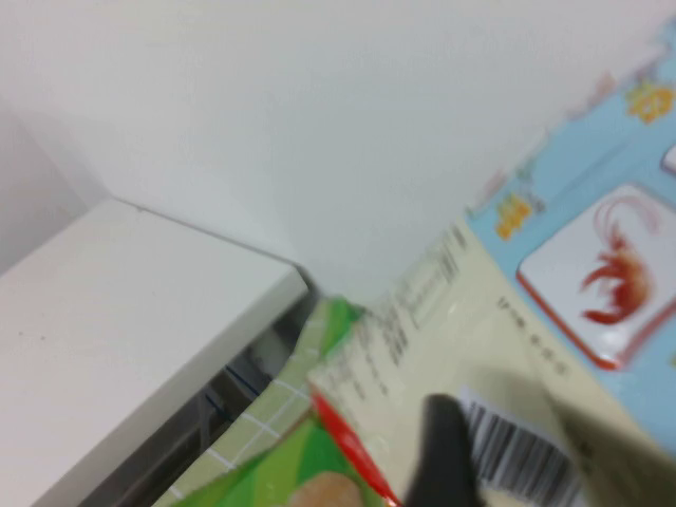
3D distance between the spot at (217, 292) and the spot at (30, 467): 0.242 metres
depth at the spot at (30, 467): 0.603 metres
camera range to the spot at (539, 79): 0.272 metres
the spot at (373, 34) z-depth: 0.324 metres
depth of the spot at (119, 254): 0.901 metres
distant one of the spot at (485, 143), the spot at (242, 331): the spot at (242, 331)
sensor-to-spot at (217, 292) distance: 0.697 metres
the spot at (242, 331)–the spot at (485, 143) distance: 0.400 metres
